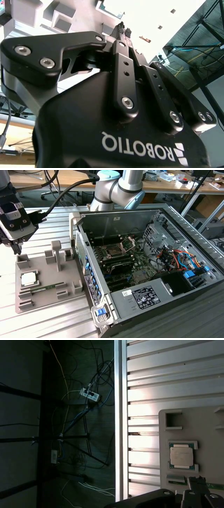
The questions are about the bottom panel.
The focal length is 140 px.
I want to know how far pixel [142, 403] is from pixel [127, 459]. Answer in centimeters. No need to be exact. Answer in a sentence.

In the real scene, pixel [142, 403] and pixel [127, 459] are separated by 15cm, point to point.

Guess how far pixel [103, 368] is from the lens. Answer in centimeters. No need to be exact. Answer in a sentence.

Seen from the camera, pixel [103, 368] lies at a depth of 129cm.

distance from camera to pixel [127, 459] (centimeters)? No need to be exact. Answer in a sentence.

The camera sees pixel [127, 459] at a depth of 35cm.

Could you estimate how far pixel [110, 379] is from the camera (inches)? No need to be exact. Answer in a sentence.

Pixel [110, 379] sits 50in from the camera.

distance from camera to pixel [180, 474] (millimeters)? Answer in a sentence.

Relative to the camera, pixel [180, 474] sits at a depth of 287mm.

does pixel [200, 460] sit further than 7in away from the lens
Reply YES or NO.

YES.

